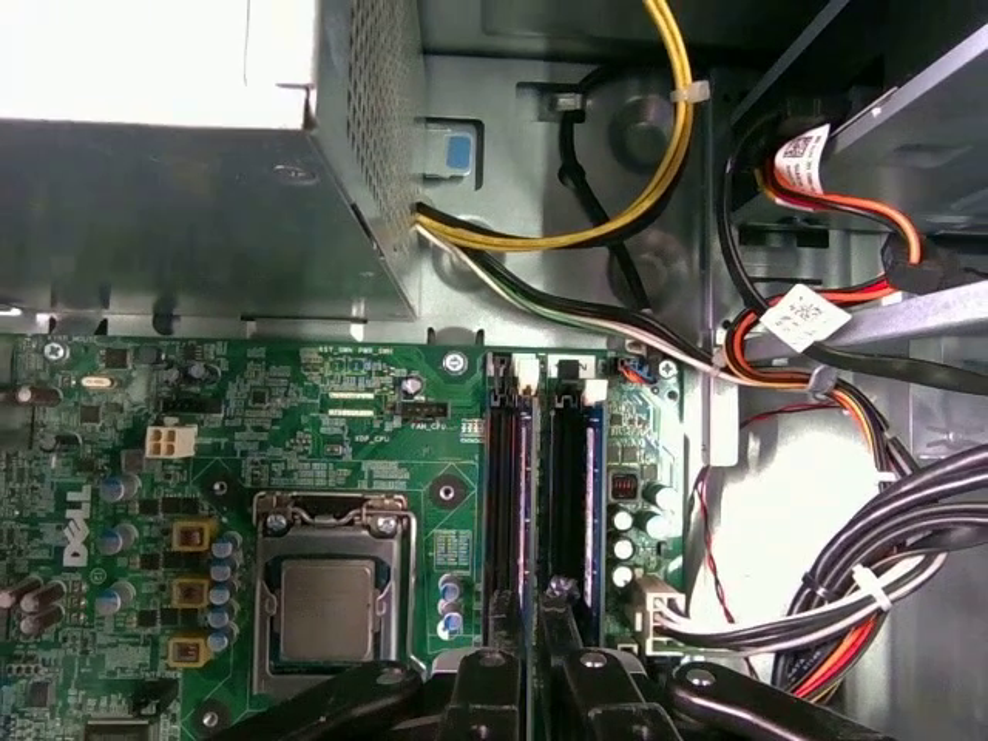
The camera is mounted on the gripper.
Prompt: Output the position of the processor socket relative to the camera: x, y, z in m, axes x right, y up, z backward.
Response: (-0.053, -0.072, -0.196)

